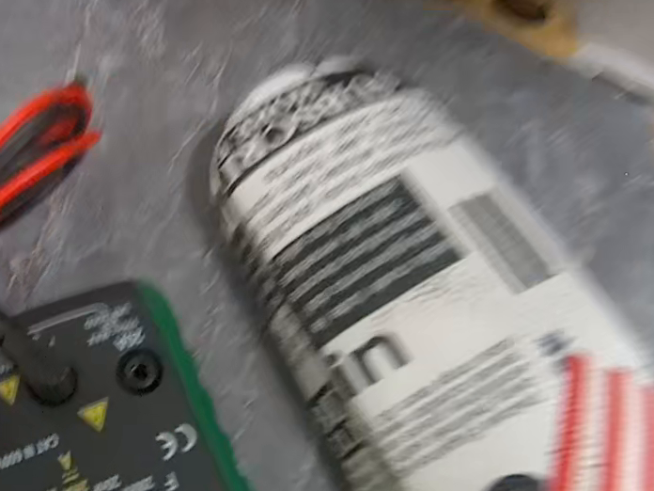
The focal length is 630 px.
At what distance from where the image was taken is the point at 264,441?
0.142m

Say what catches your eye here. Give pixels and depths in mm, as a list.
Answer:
- newsprint pouch (432, 340): 128 mm

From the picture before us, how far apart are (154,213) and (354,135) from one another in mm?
56

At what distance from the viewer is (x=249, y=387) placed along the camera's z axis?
148 mm

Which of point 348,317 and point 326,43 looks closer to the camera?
point 348,317

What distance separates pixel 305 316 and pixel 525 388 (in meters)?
0.042

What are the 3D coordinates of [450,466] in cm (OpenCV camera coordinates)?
(2.1, 3.8, 11.9)

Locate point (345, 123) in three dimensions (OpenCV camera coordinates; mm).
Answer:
(2, -25, 150)

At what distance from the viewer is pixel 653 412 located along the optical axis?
12.9 centimetres

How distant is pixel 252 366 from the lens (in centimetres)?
15.0

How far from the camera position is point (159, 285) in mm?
156

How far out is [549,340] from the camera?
5.16 inches

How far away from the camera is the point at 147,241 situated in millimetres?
162

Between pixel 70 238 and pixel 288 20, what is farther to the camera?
pixel 288 20

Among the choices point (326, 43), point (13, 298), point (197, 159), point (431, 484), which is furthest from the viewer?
point (326, 43)

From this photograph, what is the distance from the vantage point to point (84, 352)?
0.412 feet

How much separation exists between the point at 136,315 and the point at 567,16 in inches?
8.67

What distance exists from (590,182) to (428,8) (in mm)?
71
